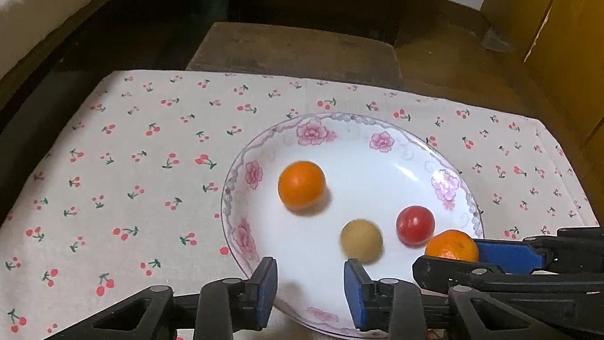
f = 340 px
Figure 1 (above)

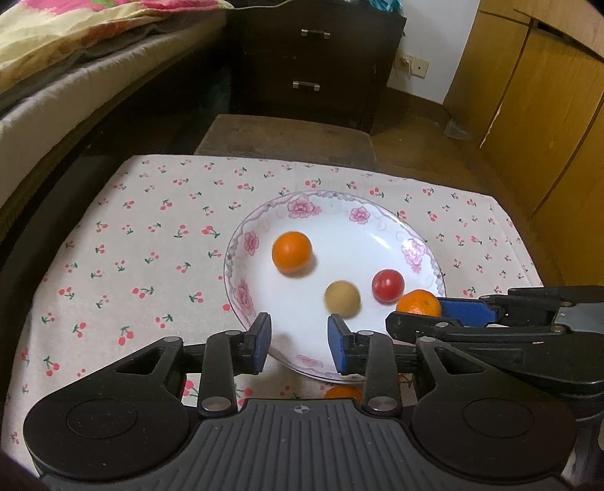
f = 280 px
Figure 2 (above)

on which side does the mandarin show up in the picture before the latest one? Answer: right
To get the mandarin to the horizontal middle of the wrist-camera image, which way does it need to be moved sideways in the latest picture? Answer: left
